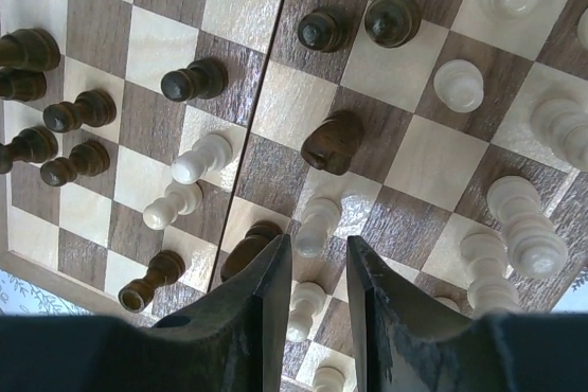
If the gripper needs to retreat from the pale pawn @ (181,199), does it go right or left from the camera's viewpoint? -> right
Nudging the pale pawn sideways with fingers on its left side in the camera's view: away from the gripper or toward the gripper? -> toward the gripper
